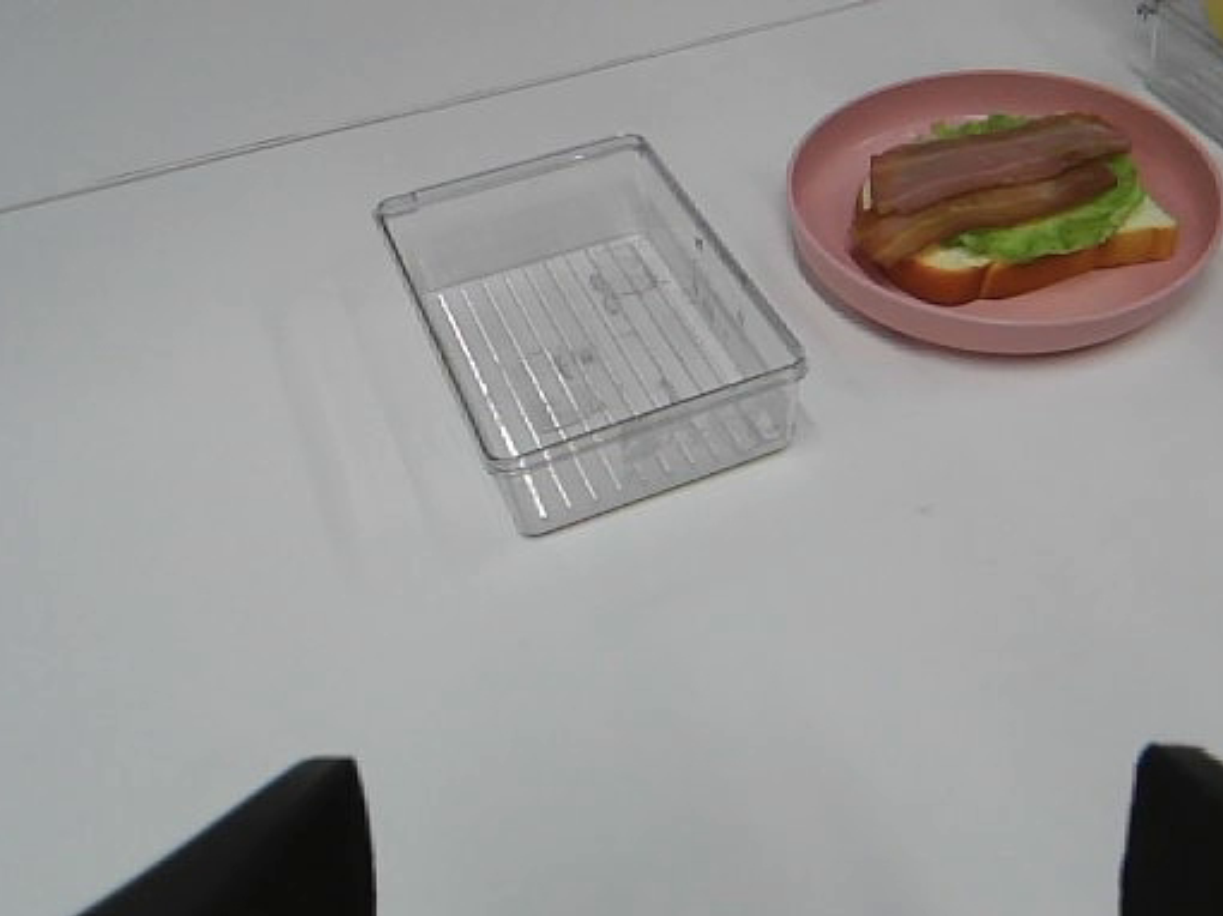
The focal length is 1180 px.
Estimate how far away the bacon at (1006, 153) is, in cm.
58.3
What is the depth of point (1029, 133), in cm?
56.3
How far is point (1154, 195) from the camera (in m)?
0.593
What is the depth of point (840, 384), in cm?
52.9
